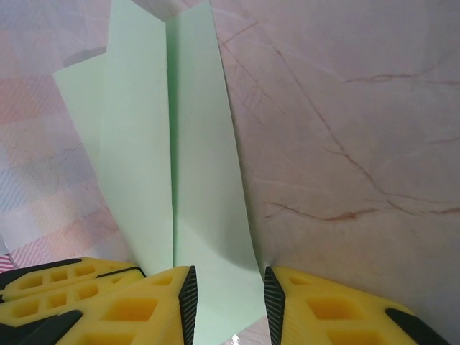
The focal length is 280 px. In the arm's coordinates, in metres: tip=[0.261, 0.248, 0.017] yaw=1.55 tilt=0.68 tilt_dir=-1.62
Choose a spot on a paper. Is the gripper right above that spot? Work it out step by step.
Paper: pixel (190, 151)
Going straight down, the gripper lands at: (245, 266)
Gap right in the image ≈ -0.022 m
Gap up in the image ≈ 0.039 m
Image right, in the arm's axes = (cos(yaw), sin(yaw)) = (cos(1.55), sin(1.55)) = (0.021, 1.000)
Image up, in the arm's axes = (-sin(yaw), cos(yaw)) = (-1.000, 0.021)
Move = gap right × image right + gap up × image up = -0.022 × (0.021, 1.000) + 0.039 × (-1.000, 0.021) = (-0.039, -0.021) m
Target = tip + move = (0.261, 0.248) + (-0.039, -0.021) = (0.222, 0.227) m
Distance to move = √((-0.039)² + (-0.021)²) = 0.044 m
Lined up (within 0.02 m)? 0.044 ≥ 0.02, so no
